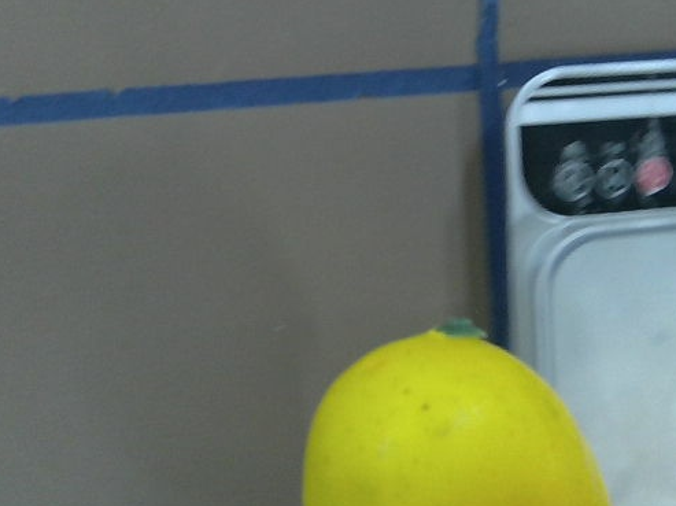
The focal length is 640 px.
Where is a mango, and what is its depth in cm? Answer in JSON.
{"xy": [454, 450], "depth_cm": 12.3}
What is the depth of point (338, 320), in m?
0.252
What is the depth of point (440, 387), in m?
0.131
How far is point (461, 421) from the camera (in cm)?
12.6
